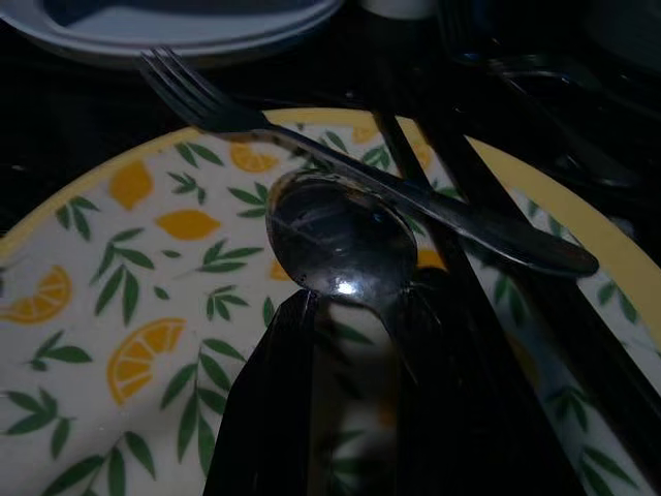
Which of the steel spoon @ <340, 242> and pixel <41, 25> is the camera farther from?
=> Pixel <41, 25>
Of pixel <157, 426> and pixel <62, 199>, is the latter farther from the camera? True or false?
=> True
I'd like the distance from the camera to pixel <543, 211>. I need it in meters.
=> About 0.143 m
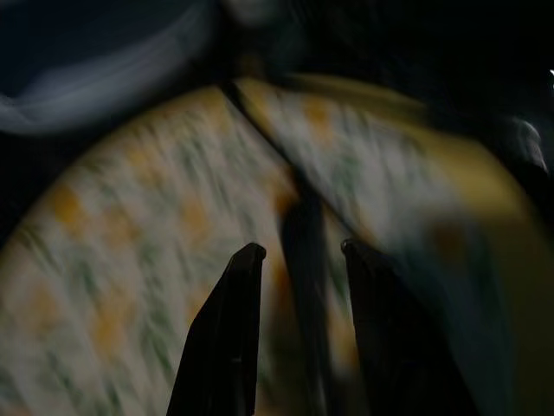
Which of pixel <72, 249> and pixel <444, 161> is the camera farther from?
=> Pixel <72, 249>
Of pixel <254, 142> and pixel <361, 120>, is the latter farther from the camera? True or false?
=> False
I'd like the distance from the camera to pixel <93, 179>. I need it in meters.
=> About 0.186 m
